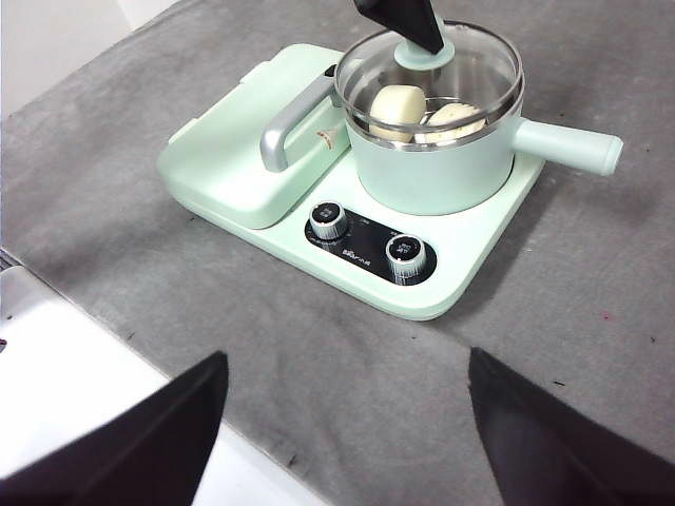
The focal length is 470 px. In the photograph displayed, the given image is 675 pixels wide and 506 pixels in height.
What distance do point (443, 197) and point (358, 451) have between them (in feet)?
0.74

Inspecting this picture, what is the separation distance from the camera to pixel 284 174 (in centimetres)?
46.4

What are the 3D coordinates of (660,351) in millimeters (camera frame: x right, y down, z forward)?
(254, 81, 385)

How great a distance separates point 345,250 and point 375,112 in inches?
5.18

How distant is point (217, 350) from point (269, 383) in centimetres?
6.6

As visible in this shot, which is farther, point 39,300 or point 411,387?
point 39,300

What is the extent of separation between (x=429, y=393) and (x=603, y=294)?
7.09 inches

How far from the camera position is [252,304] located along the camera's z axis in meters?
0.48

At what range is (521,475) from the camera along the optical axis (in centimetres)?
9.2

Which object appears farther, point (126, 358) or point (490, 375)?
point (126, 358)

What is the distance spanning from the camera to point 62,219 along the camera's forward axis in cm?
60.8

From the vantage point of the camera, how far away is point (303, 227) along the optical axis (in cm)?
46.1

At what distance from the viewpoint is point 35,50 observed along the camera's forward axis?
132.1 cm

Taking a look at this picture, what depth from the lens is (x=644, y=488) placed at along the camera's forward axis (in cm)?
6.6

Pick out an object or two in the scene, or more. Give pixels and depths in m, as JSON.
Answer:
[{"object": "steamer", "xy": [432, 170], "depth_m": 0.397}]

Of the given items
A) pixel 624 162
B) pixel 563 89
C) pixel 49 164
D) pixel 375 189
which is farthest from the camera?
pixel 49 164

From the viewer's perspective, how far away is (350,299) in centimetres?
46.3

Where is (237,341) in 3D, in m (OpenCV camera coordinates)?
(-0.104, 0.086, 0.456)
